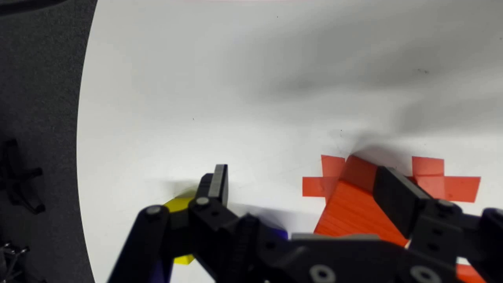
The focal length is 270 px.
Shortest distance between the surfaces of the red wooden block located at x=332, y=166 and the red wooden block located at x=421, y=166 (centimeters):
4.6
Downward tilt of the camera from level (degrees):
59
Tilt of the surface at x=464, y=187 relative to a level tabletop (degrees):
0
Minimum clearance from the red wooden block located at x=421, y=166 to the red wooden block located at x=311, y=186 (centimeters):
6.6
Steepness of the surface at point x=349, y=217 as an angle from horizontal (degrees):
9
